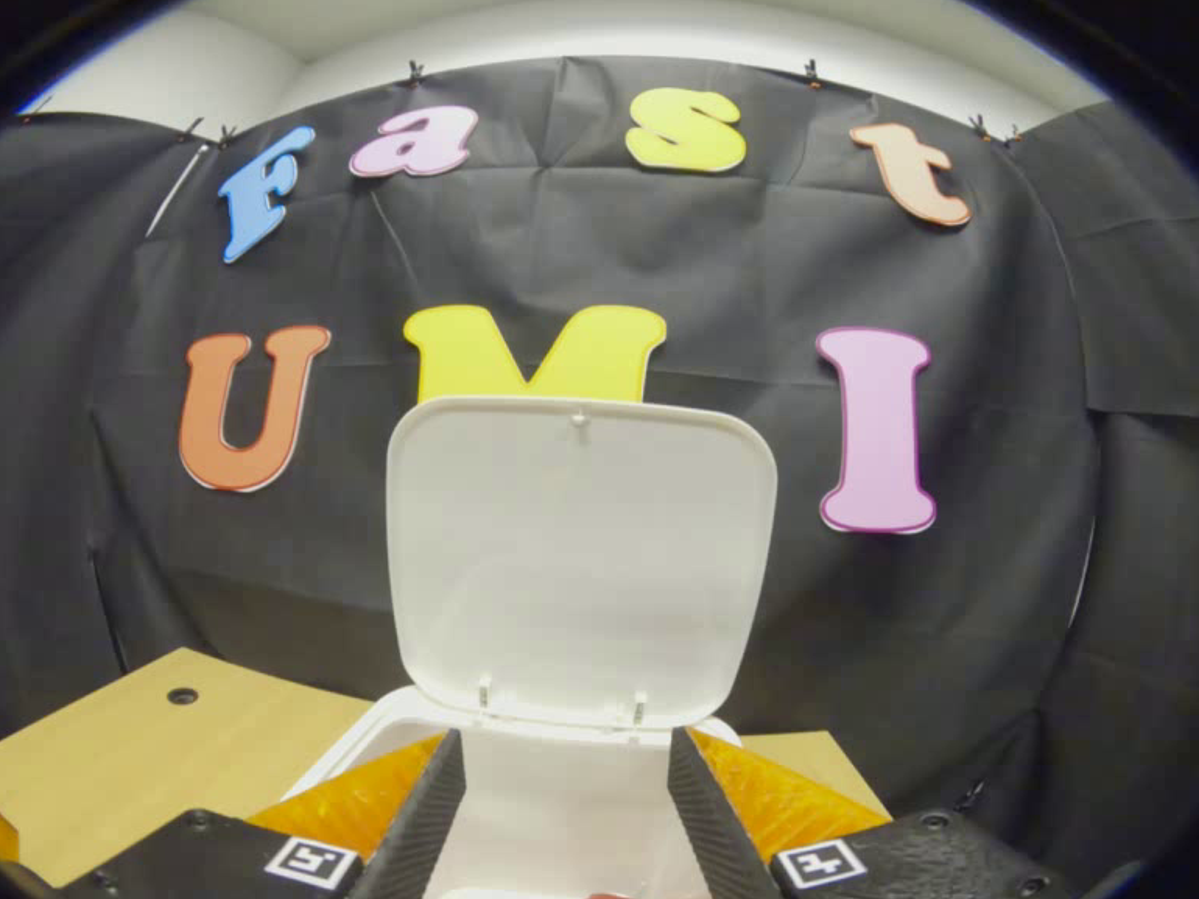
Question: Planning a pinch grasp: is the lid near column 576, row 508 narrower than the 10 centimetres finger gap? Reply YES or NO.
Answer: NO

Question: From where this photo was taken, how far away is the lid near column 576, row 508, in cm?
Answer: 23.6

